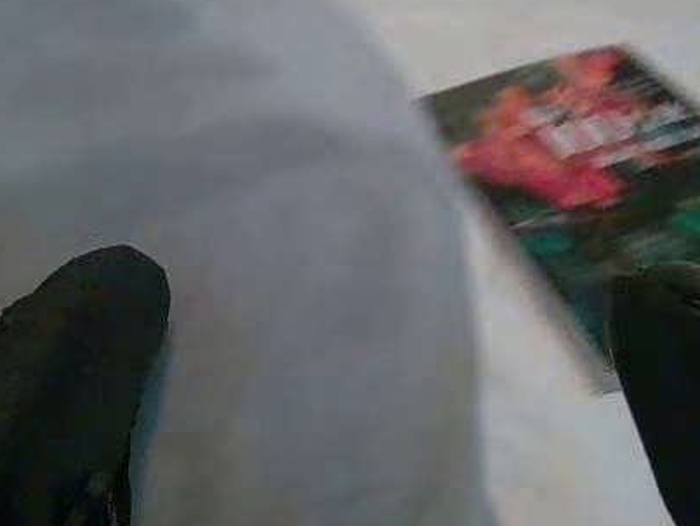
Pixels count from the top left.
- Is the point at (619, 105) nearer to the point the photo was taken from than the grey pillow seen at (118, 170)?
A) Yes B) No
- B
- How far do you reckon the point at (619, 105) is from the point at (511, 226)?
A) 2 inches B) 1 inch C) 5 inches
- C
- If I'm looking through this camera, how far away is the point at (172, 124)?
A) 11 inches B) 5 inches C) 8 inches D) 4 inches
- B
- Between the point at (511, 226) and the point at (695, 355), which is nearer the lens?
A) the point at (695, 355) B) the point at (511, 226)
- A
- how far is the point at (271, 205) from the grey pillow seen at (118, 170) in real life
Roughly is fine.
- 1 inch
